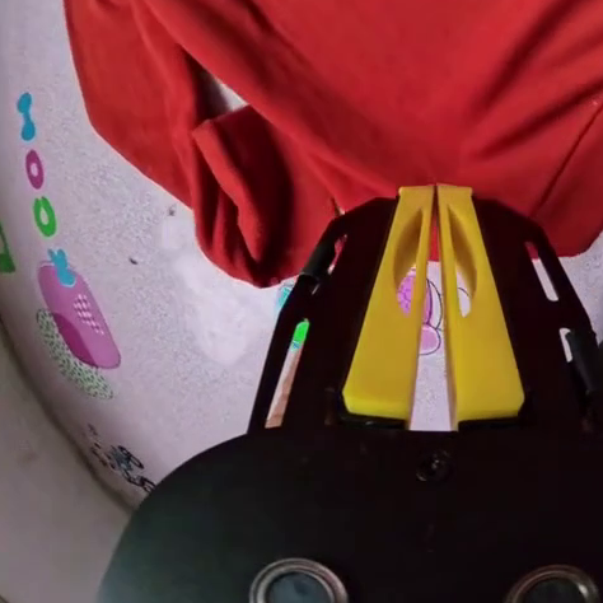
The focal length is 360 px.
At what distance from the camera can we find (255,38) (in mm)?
164

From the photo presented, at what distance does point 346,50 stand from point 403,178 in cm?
7.5

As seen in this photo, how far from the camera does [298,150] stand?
0.186m

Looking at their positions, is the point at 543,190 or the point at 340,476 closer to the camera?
the point at 340,476

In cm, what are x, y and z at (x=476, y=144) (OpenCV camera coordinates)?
(8.6, -7.8, 15.2)

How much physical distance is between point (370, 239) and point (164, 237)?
20.3cm

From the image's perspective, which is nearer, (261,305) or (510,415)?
(510,415)

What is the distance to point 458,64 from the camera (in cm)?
13.5

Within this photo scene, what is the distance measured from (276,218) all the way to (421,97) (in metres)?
0.102

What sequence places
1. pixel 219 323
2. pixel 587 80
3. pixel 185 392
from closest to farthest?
pixel 587 80 → pixel 219 323 → pixel 185 392

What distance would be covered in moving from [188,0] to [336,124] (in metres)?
0.116

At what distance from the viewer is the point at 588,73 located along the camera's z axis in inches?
4.27

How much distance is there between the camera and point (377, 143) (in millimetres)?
170

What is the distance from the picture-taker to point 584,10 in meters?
0.094

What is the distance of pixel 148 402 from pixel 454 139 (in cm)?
40.3

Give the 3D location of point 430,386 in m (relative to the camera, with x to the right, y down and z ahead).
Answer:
(0.088, 0.064, 0.248)

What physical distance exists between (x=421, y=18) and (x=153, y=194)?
20.8 cm

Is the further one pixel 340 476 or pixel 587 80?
pixel 587 80

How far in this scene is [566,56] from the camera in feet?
0.363

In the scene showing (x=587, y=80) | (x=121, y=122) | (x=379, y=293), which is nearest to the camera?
(x=379, y=293)

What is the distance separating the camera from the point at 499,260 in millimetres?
82

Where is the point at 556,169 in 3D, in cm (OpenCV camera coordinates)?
(12.6, -6.2, 13.9)

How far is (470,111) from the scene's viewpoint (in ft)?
0.471
